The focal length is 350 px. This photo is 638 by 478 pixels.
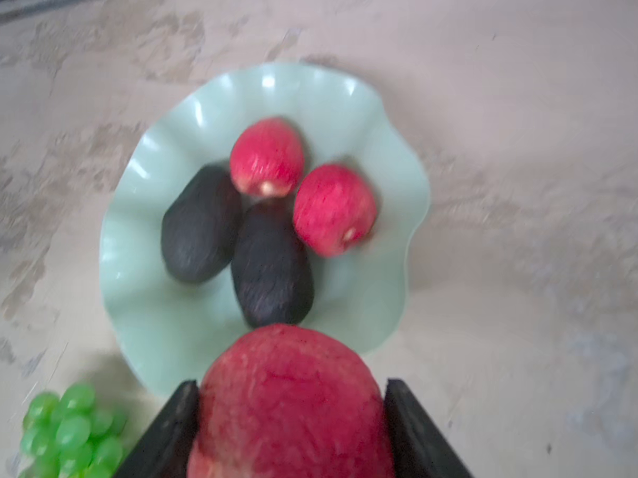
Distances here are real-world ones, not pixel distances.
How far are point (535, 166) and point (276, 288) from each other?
0.198 meters

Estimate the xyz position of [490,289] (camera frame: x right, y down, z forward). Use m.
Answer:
(0.111, 0.030, 0.246)

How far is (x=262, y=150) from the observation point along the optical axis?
0.819 ft

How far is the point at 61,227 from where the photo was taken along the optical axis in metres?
0.351

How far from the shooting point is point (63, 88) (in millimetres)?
419

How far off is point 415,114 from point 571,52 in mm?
121

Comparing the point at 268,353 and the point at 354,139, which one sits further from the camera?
the point at 354,139

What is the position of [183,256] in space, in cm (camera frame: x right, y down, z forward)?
(-9.5, 1.1, 24.2)

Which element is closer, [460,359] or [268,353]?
[268,353]

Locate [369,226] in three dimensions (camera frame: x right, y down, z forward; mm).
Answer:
(33, -9, 242)

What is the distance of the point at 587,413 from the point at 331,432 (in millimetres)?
207

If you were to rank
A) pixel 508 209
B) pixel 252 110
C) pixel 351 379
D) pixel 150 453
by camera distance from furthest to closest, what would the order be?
pixel 252 110
pixel 508 209
pixel 351 379
pixel 150 453

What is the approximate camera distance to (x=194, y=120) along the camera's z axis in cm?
28.1

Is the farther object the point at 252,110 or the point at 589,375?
the point at 252,110

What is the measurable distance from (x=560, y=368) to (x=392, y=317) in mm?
109

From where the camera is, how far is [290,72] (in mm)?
257

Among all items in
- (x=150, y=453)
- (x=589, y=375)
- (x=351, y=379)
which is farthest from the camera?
(x=589, y=375)

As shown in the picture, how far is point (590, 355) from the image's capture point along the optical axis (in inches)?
8.87

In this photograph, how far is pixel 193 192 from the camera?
0.254 m

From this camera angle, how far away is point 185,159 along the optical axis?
28.6cm

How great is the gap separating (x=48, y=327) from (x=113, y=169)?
155 mm

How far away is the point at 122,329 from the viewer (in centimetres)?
22.5

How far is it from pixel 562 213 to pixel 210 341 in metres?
0.250
